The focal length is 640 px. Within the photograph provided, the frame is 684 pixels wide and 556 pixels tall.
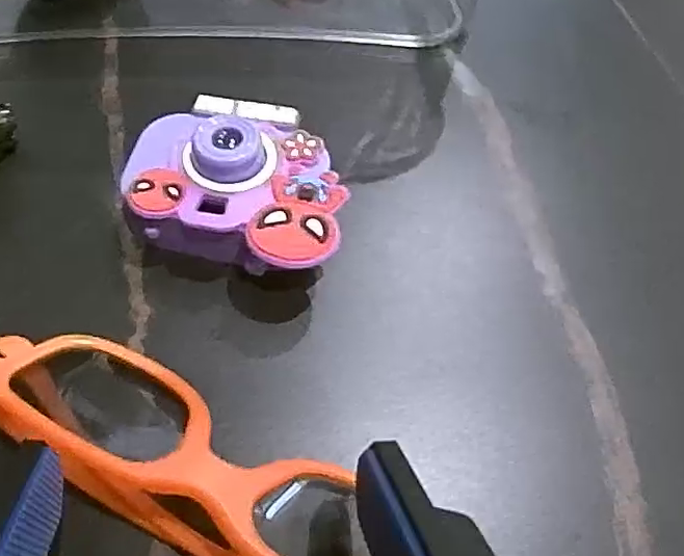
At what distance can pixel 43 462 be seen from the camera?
0.101 meters

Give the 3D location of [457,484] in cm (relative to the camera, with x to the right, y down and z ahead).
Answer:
(2.9, 4.9, 14.8)

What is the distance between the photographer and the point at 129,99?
0.205 metres

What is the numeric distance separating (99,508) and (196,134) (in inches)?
3.88

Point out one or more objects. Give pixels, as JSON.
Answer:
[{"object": "orange sunglasses", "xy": [163, 447]}]

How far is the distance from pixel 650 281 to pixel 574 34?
0.410 feet

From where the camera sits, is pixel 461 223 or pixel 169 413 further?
pixel 461 223

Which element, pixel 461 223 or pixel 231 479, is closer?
pixel 231 479

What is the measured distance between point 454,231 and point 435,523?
11.0 cm

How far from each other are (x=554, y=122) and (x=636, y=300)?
0.074m

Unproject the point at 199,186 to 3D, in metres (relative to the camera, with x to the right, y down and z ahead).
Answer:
(-0.037, -0.024, 0.163)

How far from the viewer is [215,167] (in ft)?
0.525

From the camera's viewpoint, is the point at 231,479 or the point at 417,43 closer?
the point at 231,479

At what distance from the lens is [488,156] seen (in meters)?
0.207

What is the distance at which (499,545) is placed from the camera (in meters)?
0.141

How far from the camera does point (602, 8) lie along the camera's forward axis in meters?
0.273

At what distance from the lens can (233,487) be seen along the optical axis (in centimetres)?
12.4

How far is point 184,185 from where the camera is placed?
16.3 cm
